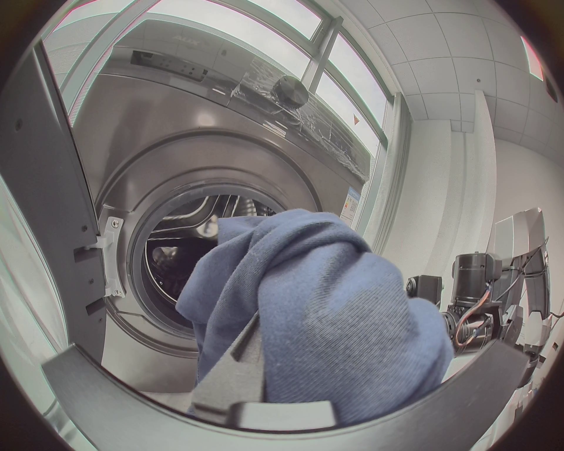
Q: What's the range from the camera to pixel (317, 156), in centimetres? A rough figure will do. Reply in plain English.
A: It's about 26cm away.
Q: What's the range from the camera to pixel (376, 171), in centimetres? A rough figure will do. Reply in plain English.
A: It's about 179cm away.
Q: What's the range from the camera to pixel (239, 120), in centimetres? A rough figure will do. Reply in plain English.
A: It's about 18cm away.
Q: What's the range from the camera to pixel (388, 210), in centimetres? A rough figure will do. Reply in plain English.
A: It's about 174cm away.
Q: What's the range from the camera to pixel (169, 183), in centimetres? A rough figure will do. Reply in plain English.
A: It's about 17cm away.
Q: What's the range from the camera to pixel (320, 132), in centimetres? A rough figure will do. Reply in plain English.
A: It's about 25cm away.
